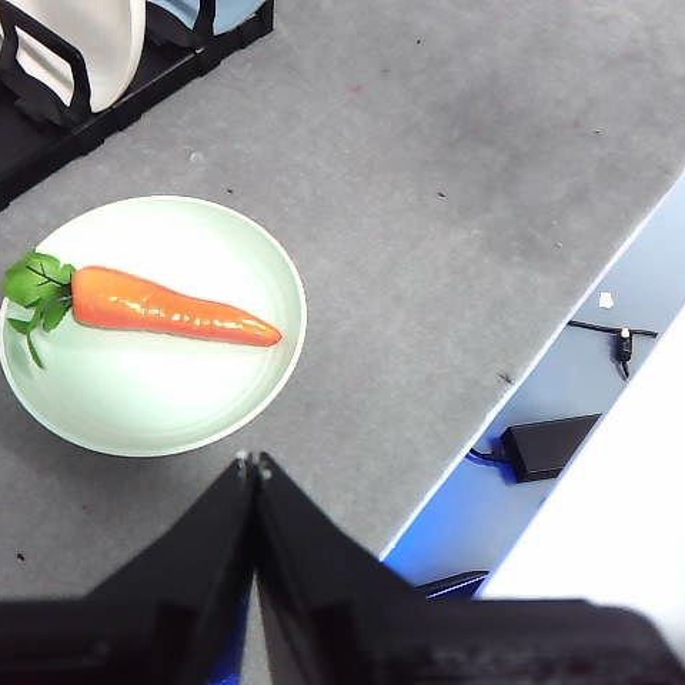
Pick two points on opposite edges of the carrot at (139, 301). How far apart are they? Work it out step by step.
Real span ~ 12.6 cm
Opposite edges: (72, 292), (261, 319)
Span in the image = sqrt((261 - 72)**2 + (319 - 292)**2) = 191 px
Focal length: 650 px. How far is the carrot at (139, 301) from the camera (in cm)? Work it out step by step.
Depth = focal length * real span / span in the image = 650 * 12.6 / 191 = 42.9 cm
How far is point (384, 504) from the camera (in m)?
0.389
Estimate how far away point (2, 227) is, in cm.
49.6
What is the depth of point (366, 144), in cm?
53.8
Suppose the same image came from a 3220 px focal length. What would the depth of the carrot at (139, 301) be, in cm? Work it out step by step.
Depth = focal length * real span / span in the image = 3220 * 12.6 / 191 = 212.4 cm
